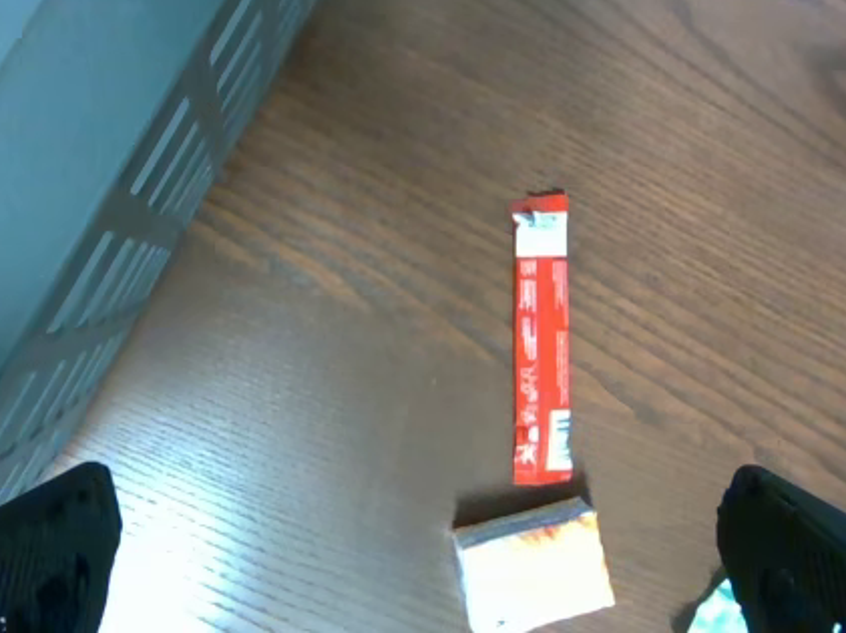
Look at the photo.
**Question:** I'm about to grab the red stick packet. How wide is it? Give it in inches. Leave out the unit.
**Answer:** 1.1

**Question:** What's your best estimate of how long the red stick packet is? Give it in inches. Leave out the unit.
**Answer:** 6.2

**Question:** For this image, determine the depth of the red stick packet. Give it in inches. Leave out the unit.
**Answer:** 13.8

